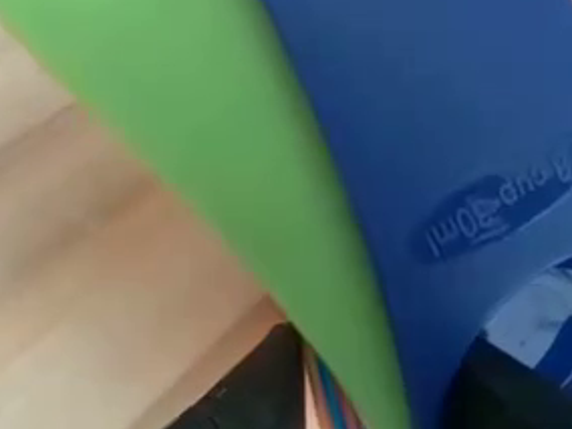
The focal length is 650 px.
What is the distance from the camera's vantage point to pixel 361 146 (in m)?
0.078

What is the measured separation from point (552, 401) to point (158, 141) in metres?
0.055

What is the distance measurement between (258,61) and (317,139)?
0.011 meters

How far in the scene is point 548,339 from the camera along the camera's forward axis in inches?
4.38

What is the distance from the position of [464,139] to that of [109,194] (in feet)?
0.255

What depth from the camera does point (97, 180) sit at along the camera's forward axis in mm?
131

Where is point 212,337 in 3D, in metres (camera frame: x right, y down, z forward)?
(-0.016, 0.027, 0.142)

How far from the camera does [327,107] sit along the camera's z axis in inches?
3.03

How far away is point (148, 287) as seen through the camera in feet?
0.443

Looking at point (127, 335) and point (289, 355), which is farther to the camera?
point (127, 335)

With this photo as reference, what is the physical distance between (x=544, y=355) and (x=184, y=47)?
80 mm

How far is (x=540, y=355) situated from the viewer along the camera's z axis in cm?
11.1

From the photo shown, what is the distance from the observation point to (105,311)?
12.9 centimetres

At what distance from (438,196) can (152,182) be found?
74mm

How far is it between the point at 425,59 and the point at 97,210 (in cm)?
7.8

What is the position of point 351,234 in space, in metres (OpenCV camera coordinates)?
(0.008, 0.003, 0.081)

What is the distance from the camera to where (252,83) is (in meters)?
0.076

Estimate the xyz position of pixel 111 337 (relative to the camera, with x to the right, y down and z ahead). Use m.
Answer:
(-0.034, 0.024, 0.129)

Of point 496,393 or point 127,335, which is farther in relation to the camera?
point 127,335

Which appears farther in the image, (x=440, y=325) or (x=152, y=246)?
(x=152, y=246)

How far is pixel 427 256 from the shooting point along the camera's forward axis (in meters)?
0.082
